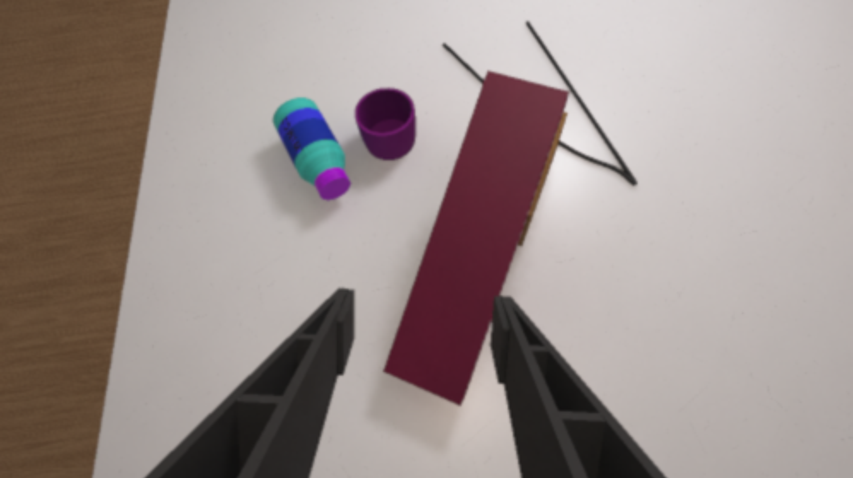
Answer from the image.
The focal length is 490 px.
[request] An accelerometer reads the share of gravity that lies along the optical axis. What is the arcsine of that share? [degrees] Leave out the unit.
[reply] 66
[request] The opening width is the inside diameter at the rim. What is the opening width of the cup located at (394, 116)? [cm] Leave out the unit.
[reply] 5.0
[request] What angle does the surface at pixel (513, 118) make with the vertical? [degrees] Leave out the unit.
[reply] 65
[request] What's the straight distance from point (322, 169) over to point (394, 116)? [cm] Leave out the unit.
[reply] 10.4
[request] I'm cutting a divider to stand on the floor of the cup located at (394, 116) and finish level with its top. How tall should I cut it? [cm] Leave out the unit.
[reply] 4.2
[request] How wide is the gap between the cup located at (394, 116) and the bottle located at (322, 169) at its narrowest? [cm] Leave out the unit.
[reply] 2.2
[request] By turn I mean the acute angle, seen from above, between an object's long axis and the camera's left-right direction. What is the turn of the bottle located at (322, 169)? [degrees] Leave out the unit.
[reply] 61
